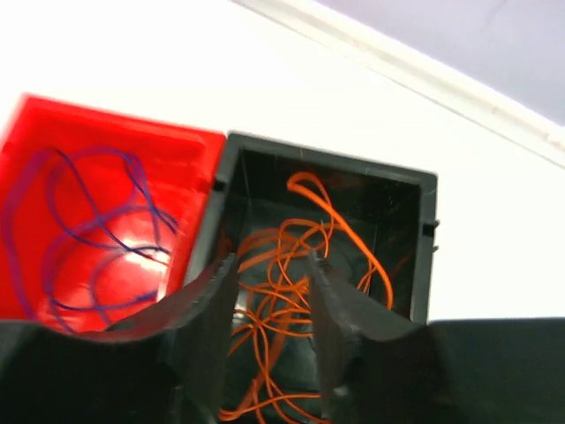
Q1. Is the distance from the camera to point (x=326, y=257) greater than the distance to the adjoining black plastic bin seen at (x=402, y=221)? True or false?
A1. True.

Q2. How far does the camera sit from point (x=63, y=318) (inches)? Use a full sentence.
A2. Looking through the camera, point (x=63, y=318) is about 9.1 in away.

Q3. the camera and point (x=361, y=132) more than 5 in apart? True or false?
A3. True.

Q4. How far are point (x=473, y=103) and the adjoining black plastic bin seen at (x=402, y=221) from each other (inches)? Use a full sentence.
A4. The adjoining black plastic bin seen at (x=402, y=221) lies at a distance from point (x=473, y=103) of about 7.0 in.

